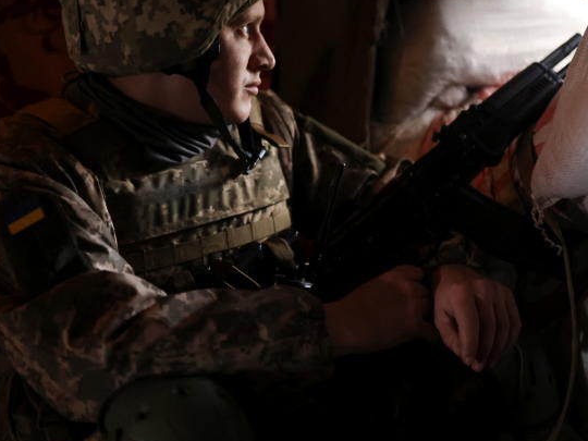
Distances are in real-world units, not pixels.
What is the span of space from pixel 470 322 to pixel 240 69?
1.47 ft

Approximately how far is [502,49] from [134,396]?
917 mm

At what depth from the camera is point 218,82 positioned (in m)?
1.03

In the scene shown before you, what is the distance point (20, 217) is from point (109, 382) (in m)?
0.21

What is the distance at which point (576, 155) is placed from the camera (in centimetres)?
83

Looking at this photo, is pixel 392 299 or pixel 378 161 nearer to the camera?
pixel 392 299

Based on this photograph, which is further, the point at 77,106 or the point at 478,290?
the point at 77,106

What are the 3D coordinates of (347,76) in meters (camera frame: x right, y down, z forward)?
(0.11, -0.28, 1.49)

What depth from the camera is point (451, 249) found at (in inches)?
43.4

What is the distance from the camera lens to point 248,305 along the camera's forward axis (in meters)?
0.88

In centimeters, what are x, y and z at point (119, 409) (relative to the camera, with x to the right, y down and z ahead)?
(-18, 20, 83)

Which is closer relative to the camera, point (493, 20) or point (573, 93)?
point (573, 93)

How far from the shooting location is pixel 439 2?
1410 mm

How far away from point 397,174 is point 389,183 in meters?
0.07

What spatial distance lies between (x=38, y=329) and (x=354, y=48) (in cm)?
86

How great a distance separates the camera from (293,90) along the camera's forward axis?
63.9 inches

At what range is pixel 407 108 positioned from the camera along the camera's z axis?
4.81ft

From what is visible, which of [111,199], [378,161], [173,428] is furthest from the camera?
[378,161]

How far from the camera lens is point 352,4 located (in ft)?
4.84

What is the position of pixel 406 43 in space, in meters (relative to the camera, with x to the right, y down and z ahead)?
(0.22, -0.34, 1.45)

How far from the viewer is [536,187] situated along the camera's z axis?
38.2 inches

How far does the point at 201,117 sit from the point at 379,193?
284 millimetres

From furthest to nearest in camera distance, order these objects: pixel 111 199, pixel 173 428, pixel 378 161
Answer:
1. pixel 378 161
2. pixel 111 199
3. pixel 173 428
